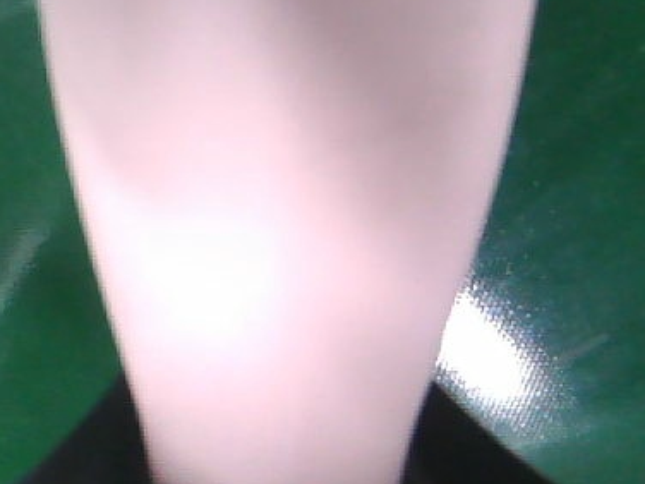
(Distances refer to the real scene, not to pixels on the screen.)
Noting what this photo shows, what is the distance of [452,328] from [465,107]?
0.102 metres

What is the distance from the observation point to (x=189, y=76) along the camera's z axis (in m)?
0.068

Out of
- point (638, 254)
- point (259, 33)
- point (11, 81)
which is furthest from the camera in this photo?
point (638, 254)

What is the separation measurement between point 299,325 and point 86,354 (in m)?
0.102

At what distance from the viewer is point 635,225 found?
0.160 metres

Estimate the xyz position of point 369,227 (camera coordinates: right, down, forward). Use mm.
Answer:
(4, -1, 75)

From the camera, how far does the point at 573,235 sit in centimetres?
16.0

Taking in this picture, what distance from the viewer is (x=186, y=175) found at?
72 mm

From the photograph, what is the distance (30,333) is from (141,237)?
0.099 m

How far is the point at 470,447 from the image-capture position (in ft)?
0.296

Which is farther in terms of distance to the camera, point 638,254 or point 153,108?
point 638,254

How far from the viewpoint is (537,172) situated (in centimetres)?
15.3

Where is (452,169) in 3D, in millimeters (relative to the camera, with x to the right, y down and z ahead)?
(12, -7, 77)

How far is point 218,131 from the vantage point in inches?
2.75

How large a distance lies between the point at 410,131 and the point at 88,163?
3.0 cm

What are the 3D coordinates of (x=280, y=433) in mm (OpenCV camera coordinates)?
(-4, 18, 82)

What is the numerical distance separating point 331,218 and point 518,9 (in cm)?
2.5

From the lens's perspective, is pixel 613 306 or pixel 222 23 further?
pixel 613 306

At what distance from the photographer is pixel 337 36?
6.7 cm

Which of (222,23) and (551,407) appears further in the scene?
(551,407)

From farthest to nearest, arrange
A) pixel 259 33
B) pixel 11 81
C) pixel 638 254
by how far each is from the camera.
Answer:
pixel 638 254, pixel 11 81, pixel 259 33

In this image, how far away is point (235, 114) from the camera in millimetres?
69

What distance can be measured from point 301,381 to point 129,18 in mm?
37
